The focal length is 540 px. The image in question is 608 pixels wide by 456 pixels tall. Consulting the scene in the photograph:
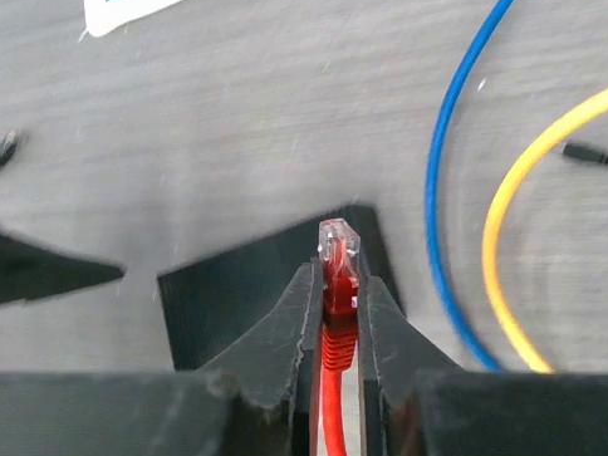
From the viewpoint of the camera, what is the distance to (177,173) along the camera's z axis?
372 millimetres

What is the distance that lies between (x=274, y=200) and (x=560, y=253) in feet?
0.542

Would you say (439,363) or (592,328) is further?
(592,328)

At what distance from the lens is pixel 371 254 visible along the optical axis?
0.972ft

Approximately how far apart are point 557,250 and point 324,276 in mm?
159

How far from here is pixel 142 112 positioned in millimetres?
392

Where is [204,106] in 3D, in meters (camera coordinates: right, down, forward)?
(-0.065, -0.080, 0.364)

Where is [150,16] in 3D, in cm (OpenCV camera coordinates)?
(-10.8, -14.9, 39.3)

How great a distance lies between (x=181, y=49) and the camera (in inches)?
14.81

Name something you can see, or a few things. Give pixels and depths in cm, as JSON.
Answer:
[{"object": "red plug", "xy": [337, 251], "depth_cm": 14.3}, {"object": "switch", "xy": [233, 299], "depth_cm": 31.0}]

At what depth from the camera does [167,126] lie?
379 mm

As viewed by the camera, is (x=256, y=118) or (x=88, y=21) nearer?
(x=256, y=118)

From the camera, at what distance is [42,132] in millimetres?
446

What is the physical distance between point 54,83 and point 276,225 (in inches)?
9.41

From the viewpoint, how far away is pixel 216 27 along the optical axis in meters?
0.362

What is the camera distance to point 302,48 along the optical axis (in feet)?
1.073

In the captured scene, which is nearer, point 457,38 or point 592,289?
point 592,289

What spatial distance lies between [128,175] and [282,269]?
0.161 m
